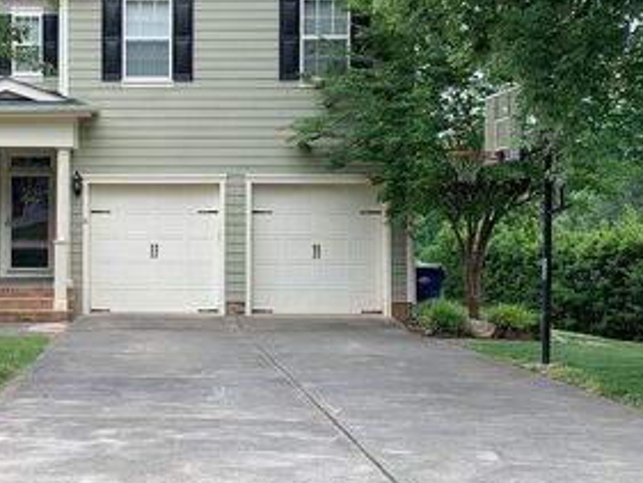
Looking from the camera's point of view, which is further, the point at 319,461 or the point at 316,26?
the point at 316,26

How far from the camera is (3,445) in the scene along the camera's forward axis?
22.3 ft

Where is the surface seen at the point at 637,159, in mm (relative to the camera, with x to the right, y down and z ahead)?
(2936, -783, 10662)

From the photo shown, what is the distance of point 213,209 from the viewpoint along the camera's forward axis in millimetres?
18146

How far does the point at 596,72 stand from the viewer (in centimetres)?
1036

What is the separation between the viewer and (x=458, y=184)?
16482mm

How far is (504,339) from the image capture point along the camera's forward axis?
16223 mm

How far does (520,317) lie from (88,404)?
931cm

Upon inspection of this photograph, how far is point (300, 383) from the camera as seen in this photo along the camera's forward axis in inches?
405

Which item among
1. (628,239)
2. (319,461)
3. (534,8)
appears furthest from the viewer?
(628,239)

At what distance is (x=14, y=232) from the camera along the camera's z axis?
18.2m

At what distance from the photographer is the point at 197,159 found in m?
17.9

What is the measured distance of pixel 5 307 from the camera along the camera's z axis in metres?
16.5

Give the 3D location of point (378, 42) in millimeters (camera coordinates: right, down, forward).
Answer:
(871, -3098, 17025)

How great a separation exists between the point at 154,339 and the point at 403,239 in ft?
19.3

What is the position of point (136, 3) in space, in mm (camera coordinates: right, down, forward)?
(-3080, -3971, 17747)

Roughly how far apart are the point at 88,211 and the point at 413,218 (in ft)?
17.5

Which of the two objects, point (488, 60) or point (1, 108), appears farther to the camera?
point (1, 108)

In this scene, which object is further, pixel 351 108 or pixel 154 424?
pixel 351 108

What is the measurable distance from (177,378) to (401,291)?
8601 mm

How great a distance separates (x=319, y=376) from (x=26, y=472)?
16.6ft

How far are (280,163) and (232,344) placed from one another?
5031 mm

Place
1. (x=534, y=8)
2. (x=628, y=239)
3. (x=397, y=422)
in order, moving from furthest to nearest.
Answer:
(x=628, y=239) → (x=534, y=8) → (x=397, y=422)
